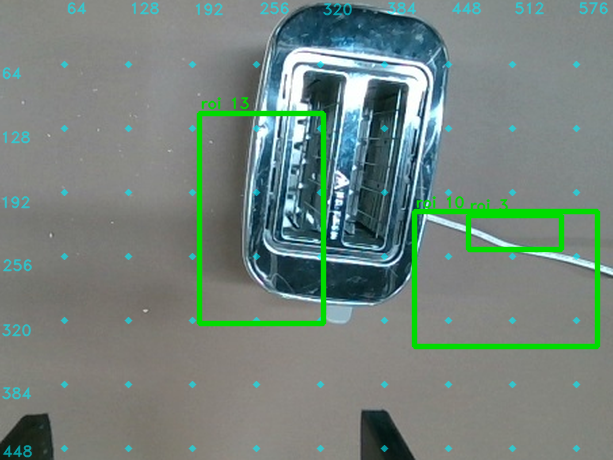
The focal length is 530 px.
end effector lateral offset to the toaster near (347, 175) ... Right: 0.100m.
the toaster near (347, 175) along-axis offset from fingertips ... 0.277m.
